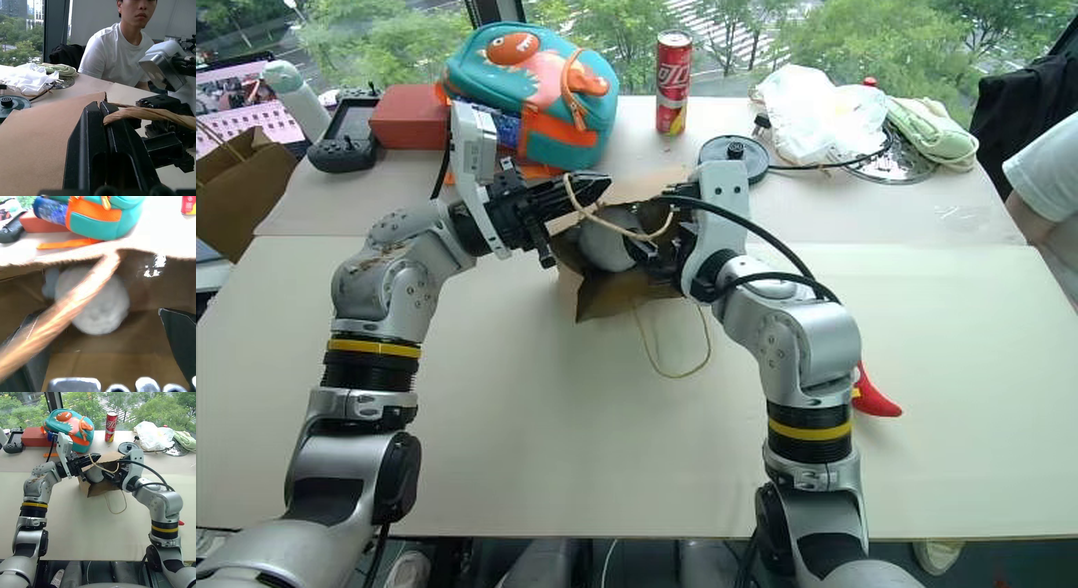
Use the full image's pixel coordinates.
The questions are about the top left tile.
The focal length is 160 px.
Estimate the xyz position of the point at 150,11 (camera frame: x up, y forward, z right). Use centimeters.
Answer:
(40.5, 77.4, 24.6)

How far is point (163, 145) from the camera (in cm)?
10.0

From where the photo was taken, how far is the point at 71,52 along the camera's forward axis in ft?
3.246

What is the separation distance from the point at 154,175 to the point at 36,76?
51.8 cm

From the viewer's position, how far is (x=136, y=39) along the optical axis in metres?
0.836

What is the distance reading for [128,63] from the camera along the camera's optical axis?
0.857 m

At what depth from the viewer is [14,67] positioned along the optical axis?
0.542m

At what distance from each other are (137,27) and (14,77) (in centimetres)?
61.6

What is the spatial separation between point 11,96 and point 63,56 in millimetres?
535

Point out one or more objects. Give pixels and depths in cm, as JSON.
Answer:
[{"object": "person", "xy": [119, 53], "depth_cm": 83.2}]

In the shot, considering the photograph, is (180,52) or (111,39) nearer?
(180,52)

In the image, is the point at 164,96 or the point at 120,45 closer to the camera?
the point at 164,96

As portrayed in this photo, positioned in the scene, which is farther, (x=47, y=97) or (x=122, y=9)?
(x=122, y=9)

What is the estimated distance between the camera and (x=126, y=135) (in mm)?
65

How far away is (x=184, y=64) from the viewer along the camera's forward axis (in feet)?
0.470

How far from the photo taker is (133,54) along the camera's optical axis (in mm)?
848

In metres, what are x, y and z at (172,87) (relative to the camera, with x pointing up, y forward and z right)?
(0.010, 0.160, 0.071)

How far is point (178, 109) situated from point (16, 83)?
0.452m
